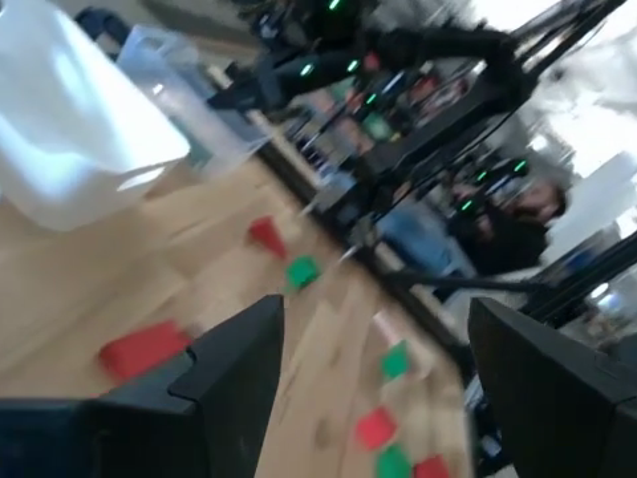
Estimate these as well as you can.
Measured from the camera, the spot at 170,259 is 43 cm away.
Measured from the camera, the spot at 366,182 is 75 cm away.
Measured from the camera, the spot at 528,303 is 75 cm away.
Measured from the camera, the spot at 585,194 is 371 cm away.
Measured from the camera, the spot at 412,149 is 70 cm away.
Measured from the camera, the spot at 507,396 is 9 cm away.
